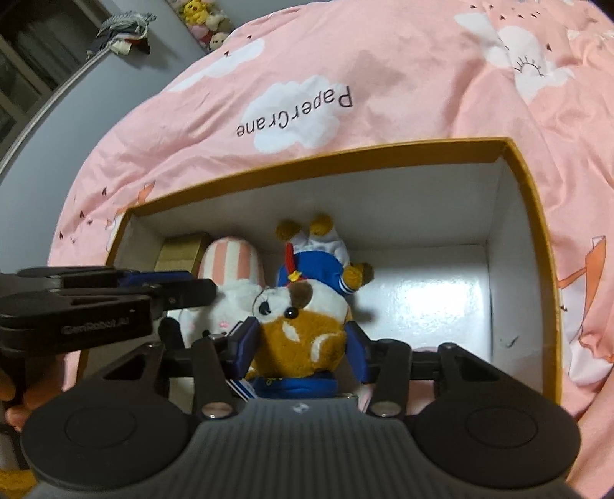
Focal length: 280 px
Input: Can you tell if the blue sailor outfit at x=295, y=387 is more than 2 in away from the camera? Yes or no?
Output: Yes.
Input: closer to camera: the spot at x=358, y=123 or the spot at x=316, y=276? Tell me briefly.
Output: That would be the spot at x=316, y=276.
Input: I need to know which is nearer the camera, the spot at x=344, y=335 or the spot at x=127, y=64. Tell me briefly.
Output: It looks like the spot at x=344, y=335 is nearer.
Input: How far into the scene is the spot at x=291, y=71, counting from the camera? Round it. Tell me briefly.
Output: About 13 in.
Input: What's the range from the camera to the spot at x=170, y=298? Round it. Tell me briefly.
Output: The depth is 6 in.
